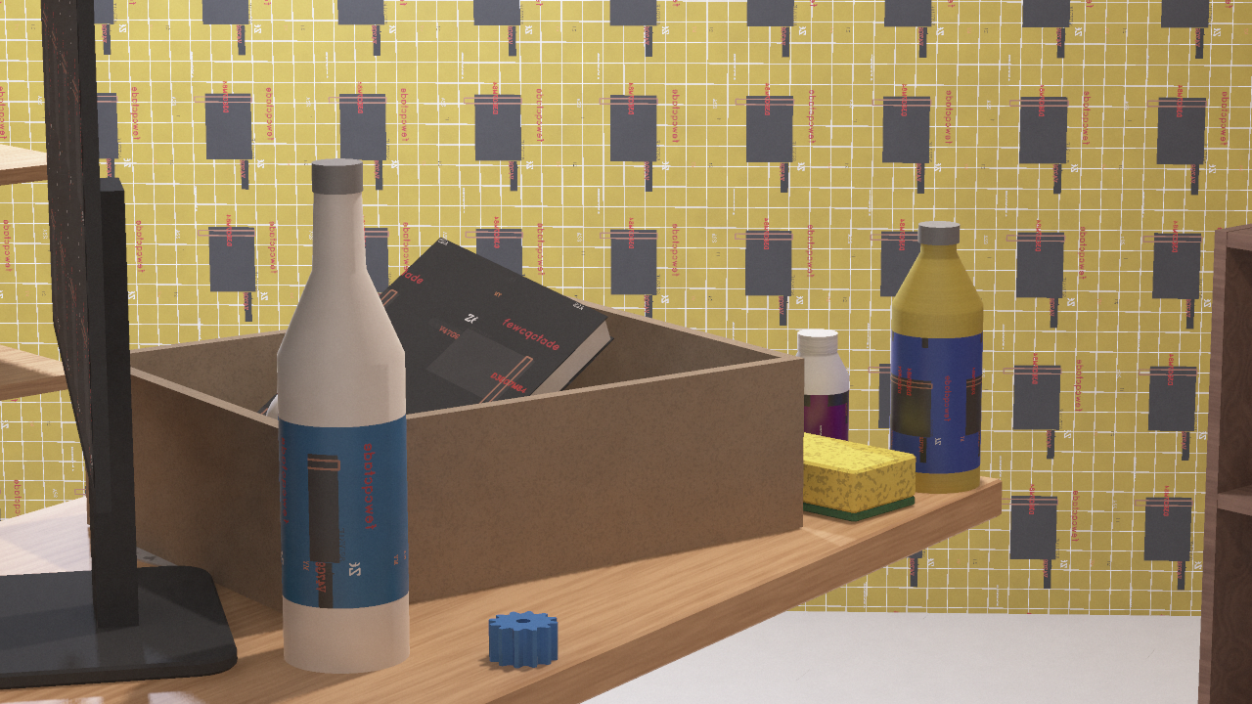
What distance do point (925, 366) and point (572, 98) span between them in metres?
2.761

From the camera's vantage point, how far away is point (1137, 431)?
509.4 centimetres

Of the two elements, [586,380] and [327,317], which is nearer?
[327,317]

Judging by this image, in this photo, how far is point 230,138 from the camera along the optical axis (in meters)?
5.070

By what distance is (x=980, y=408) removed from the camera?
7.693ft

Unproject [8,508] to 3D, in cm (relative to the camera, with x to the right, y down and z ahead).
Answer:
(-100.2, 25.5, 521.1)

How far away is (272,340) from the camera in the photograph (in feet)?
7.538

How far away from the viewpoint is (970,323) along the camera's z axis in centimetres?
231.7

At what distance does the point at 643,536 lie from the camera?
215.5 cm

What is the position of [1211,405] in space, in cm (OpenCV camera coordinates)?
(63.7, 5.8, 349.5)

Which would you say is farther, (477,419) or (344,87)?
(344,87)

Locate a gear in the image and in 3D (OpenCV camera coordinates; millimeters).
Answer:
(523, 639), at (-61, 172, 1920)

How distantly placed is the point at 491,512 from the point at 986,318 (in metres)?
3.064

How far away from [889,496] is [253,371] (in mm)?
461

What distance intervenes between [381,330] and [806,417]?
0.561 metres

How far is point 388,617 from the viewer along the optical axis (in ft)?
6.280

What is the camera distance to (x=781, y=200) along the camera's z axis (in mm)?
5047

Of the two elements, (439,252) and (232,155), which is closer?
(439,252)
